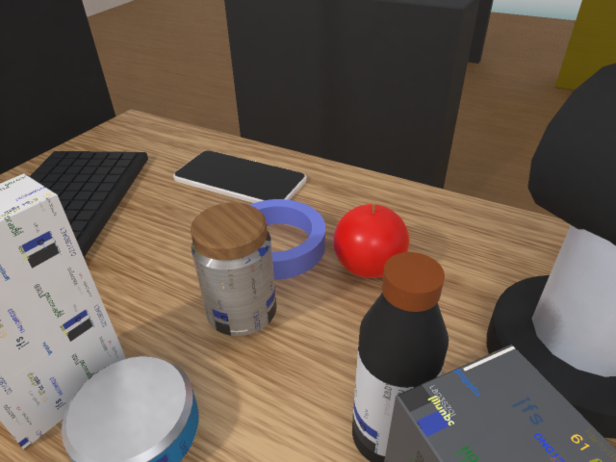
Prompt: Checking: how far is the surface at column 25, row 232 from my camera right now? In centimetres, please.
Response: 26.8

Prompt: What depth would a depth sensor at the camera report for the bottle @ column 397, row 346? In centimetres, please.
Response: 24.2

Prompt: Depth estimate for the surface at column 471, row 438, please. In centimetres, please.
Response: 18.3

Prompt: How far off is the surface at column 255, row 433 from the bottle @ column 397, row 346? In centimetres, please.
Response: 15.0

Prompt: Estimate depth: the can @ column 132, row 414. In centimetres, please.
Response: 30.8

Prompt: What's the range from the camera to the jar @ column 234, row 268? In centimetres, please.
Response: 34.7

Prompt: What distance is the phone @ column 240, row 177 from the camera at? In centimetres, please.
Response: 58.8

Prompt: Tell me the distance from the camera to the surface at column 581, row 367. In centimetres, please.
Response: 32.6

